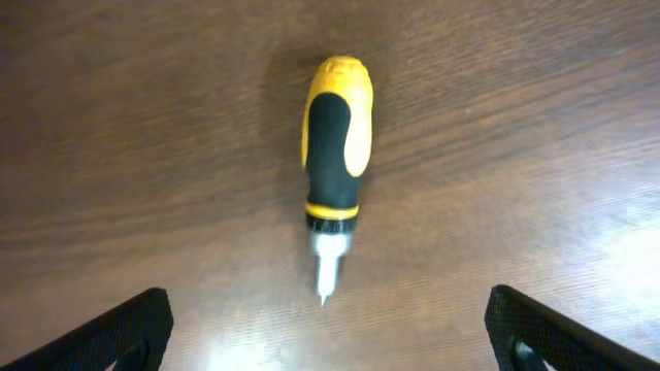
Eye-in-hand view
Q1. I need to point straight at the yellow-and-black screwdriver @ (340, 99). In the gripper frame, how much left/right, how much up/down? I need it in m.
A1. To center the yellow-and-black screwdriver @ (340, 99) on the tool axis, the gripper moves 0.005m to the right and 0.045m up.

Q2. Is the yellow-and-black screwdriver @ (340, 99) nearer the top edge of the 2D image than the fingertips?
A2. Yes.

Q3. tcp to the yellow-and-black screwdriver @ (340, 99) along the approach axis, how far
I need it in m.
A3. Only counting the approach direction, the yellow-and-black screwdriver @ (340, 99) is forward of the fingertip plane by 0.061m.

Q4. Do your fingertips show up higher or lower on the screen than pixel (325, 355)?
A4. The fingertips are higher in the picture.

